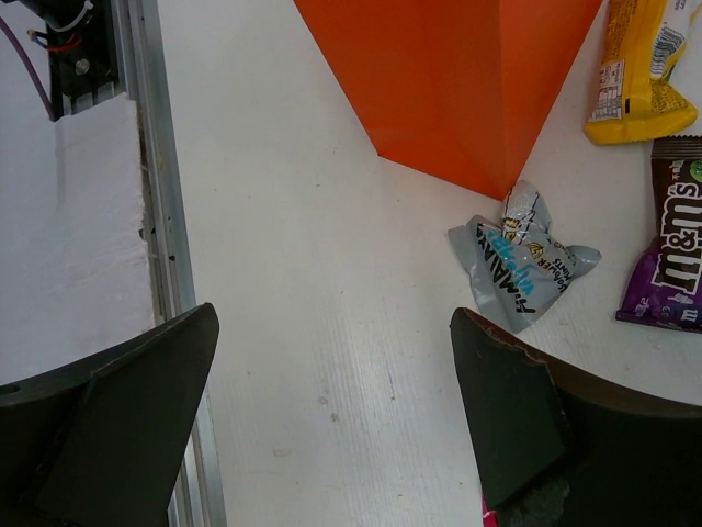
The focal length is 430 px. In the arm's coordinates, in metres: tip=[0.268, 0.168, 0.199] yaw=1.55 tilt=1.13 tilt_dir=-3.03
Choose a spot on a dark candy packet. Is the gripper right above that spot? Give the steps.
Dark candy packet: at (664, 295)
Going straight down, the gripper lands at: (406, 345)
Offset right in the picture: about 0.166 m
Offset up in the picture: about 0.028 m
Picture right, in the arm's axes = (cos(yaw), sin(yaw)) = (cos(1.55), sin(1.55)) = (0.021, 1.000)
Picture up, in the arm's axes = (-sin(yaw), cos(yaw)) = (-1.000, 0.021)
Move = offset right * picture right + offset up * picture up = 0.166 * (0.021, 1.000) + 0.028 * (-1.000, 0.021) = (-0.025, 0.167) m
Goal = tip + move = (0.268, 0.168) + (-0.025, 0.167) = (0.243, 0.335) m
Distance to move = sqrt((-0.025)^2 + 0.167^2) = 0.169 m
Lined up (within 0.02 m)? 0.169 >= 0.02, so no
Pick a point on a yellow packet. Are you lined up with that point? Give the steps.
Yellow packet: at (640, 107)
Going straight down, the gripper lands at: (406, 345)
Offset right in the picture: about 0.162 m
Offset up in the picture: about 0.151 m
Picture right, in the arm's axes = (cos(yaw), sin(yaw)) = (cos(1.55), sin(1.55)) = (0.021, 1.000)
Picture up, in the arm's axes = (-sin(yaw), cos(yaw)) = (-1.000, 0.021)
Move = offset right * picture right + offset up * picture up = 0.162 * (0.021, 1.000) + 0.151 * (-1.000, 0.021) = (-0.148, 0.165) m
Goal = tip + move = (0.268, 0.168) + (-0.148, 0.165) = (0.120, 0.333) m
Distance to move = sqrt((-0.148)^2 + 0.165^2) = 0.222 m
Lined up (within 0.02 m)? 0.222 >= 0.02, so no
